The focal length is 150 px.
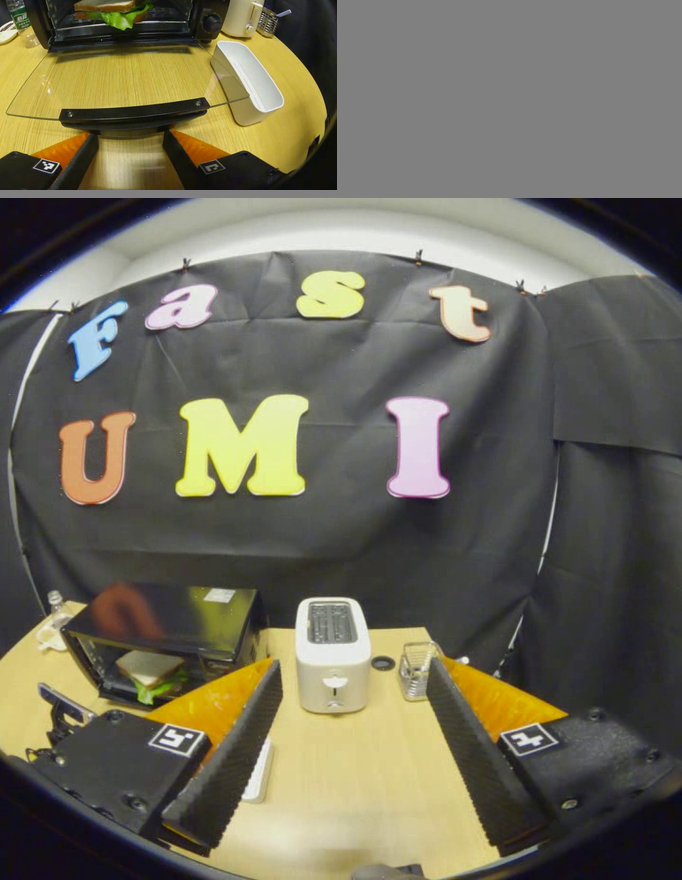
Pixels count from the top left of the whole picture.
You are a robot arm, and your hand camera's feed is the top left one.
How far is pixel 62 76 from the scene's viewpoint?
0.178 m

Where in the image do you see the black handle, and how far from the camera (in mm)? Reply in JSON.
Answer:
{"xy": [134, 114], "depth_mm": 117}

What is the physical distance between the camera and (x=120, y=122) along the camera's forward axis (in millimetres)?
119

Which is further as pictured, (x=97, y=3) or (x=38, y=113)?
(x=97, y=3)

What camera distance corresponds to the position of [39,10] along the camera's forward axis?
0.114 m

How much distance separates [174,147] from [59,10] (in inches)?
11.88

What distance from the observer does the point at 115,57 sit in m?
0.217

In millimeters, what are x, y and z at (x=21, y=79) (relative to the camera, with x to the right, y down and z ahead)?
(-244, -15, 152)

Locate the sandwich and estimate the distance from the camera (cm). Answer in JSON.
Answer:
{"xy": [113, 9], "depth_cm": 16.4}

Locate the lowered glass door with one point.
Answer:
(121, 78)

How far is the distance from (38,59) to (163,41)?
0.798 feet

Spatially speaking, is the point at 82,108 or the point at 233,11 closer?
the point at 82,108

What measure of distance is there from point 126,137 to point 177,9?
10.43 inches

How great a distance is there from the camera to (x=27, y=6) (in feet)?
0.315

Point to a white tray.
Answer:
(248, 84)

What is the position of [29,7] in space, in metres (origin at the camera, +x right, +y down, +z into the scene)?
(-0.196, -0.137, 0.098)

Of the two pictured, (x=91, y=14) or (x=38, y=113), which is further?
(x=91, y=14)

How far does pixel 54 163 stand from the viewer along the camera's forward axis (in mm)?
65

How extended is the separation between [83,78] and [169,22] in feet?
0.570

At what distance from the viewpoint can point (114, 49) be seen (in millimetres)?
227

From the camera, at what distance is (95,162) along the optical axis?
0.123 m
